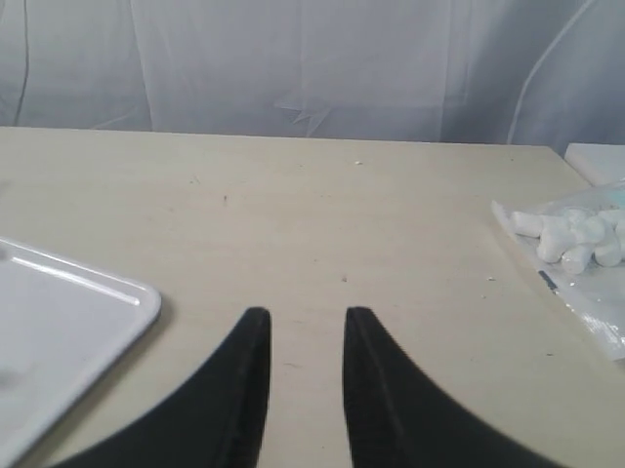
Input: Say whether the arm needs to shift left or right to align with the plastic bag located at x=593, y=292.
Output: Right
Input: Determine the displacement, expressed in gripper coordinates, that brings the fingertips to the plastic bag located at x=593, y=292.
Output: Right 23.9 cm, down 13.2 cm, forward 25.3 cm
